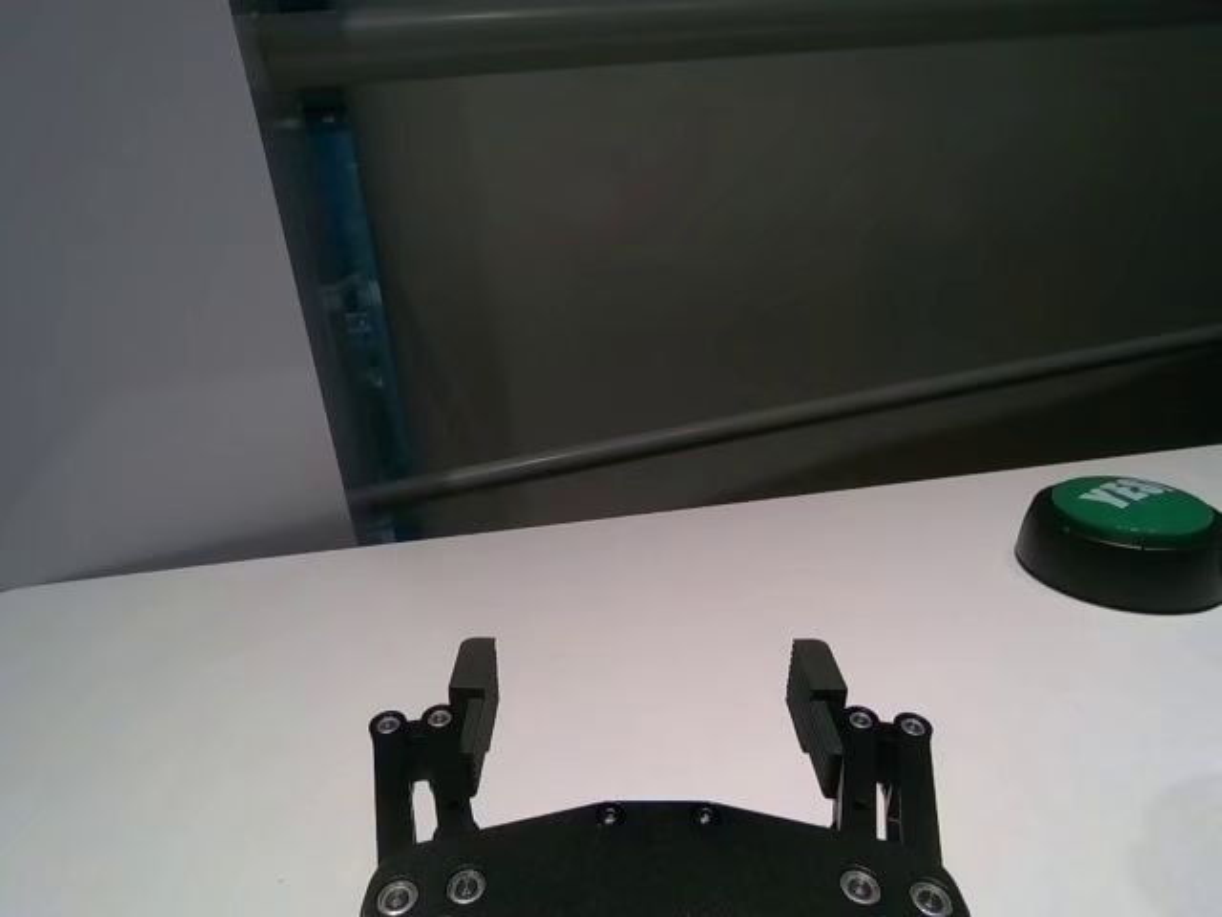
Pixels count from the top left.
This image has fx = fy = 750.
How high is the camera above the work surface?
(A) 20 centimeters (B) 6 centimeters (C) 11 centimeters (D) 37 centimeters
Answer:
(A)
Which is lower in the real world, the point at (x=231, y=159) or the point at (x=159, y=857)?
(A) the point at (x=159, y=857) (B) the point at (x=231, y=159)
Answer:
(A)
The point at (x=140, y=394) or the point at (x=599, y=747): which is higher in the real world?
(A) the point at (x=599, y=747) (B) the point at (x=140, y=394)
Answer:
(B)
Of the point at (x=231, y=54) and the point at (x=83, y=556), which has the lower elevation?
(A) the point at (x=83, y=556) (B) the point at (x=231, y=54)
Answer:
(A)
